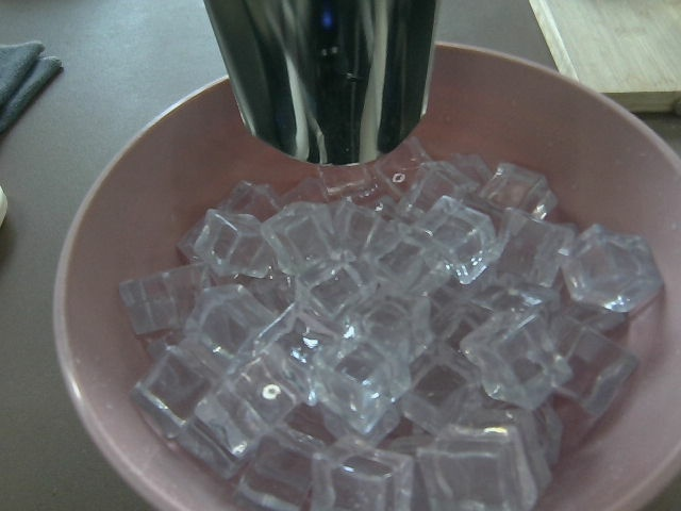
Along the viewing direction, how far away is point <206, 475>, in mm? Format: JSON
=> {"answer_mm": 163}
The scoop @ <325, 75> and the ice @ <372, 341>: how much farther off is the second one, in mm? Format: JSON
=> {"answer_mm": 55}
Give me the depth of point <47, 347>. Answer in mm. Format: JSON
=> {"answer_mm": 253}
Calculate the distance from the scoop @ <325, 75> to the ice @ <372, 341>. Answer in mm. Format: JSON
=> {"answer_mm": 97}
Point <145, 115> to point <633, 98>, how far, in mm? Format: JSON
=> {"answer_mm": 333}
